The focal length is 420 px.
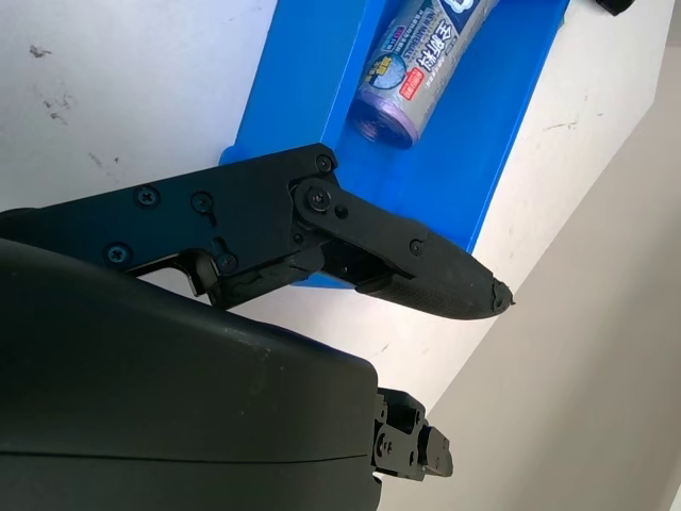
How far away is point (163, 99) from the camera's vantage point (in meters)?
0.19

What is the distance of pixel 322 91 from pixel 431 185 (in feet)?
0.48

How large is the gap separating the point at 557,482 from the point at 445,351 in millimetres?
267

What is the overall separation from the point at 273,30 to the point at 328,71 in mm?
57

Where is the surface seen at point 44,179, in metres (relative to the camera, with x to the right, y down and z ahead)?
(-0.122, -0.031, 0.166)

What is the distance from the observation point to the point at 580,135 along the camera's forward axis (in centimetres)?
53.7

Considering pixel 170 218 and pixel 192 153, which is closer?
pixel 170 218

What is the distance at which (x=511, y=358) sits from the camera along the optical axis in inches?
23.56

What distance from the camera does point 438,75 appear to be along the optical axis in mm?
228

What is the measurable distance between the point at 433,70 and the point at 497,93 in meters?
0.08

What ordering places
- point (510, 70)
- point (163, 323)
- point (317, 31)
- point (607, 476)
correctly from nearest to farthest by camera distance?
point (163, 323)
point (317, 31)
point (510, 70)
point (607, 476)

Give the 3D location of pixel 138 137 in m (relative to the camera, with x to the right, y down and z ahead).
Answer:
(-0.094, -0.053, 0.186)

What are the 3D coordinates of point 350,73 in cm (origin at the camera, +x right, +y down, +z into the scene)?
(0.1, -7.3, 16.7)

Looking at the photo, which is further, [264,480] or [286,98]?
[286,98]

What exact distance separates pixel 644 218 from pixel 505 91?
1.742ft

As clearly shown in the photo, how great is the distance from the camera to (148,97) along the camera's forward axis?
18.4 centimetres

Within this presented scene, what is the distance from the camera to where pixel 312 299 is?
0.963 feet

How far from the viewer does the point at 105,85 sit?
0.559ft

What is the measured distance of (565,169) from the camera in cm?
53.8

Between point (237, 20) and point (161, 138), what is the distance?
68 millimetres

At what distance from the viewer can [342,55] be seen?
0.17 metres

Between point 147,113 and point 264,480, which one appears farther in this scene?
point 147,113

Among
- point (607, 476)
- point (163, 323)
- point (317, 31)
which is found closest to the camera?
point (163, 323)
